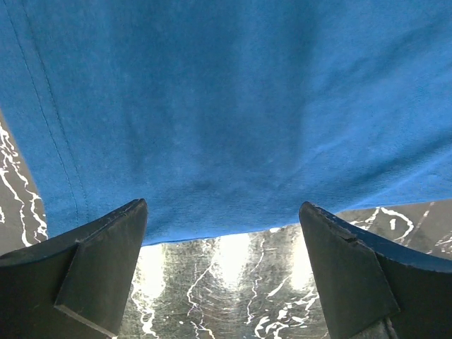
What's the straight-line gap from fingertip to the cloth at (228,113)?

5.1 cm

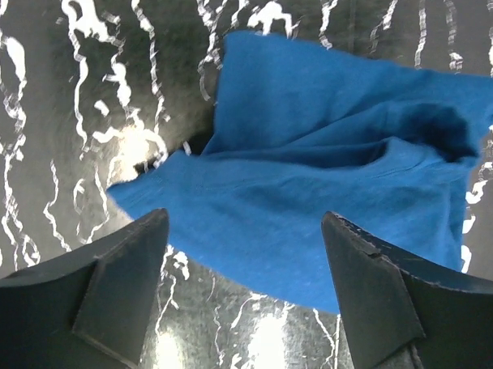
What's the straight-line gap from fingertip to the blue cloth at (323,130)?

10.9 cm

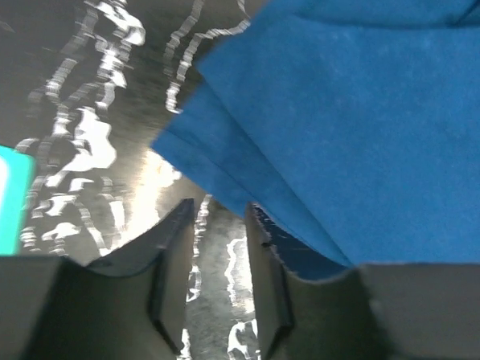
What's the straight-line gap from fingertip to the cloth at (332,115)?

8.7 cm

